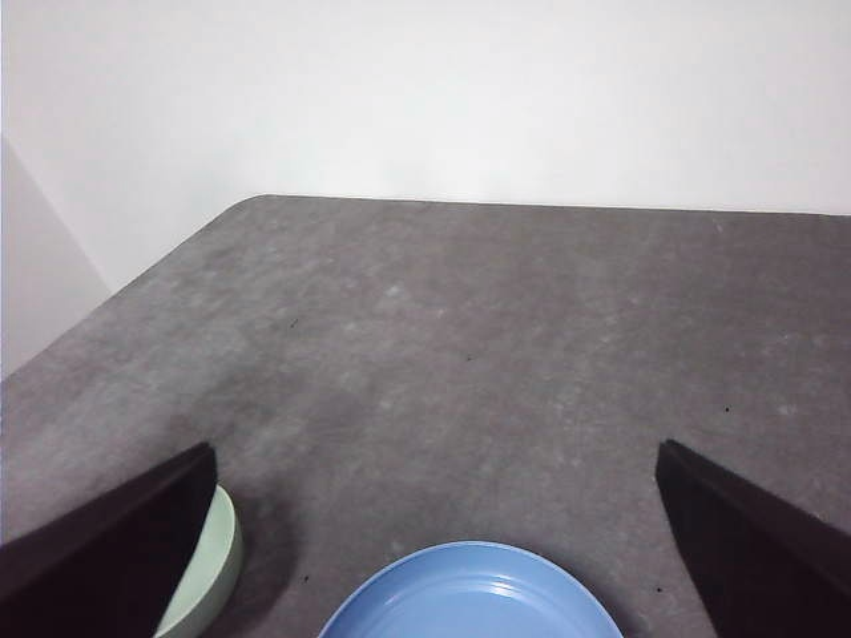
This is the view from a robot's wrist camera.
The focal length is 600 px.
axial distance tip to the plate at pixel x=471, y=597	8 in
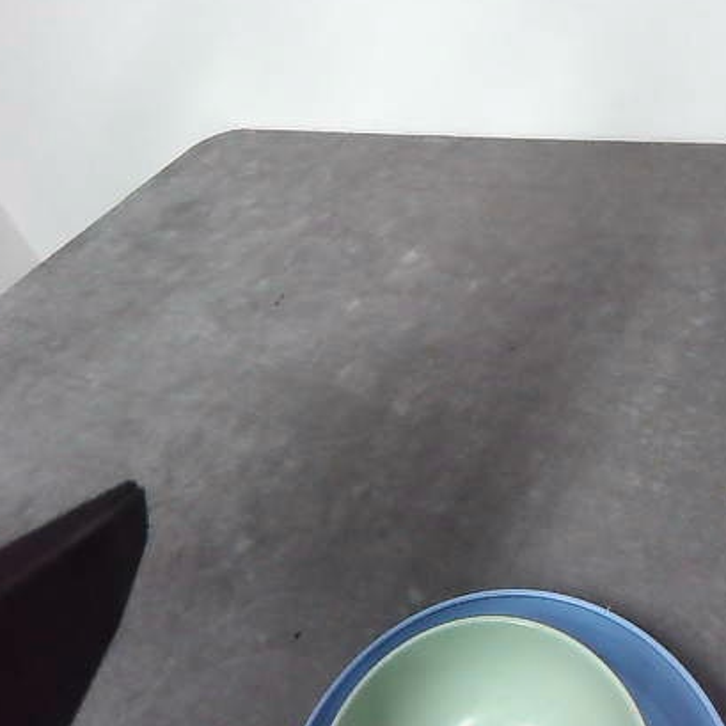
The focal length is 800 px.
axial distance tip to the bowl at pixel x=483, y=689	7 in
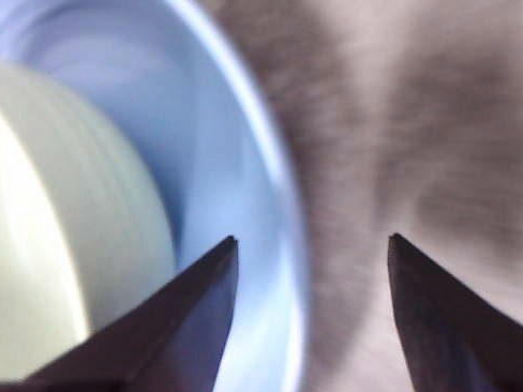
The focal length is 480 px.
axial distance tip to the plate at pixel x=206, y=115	2 in
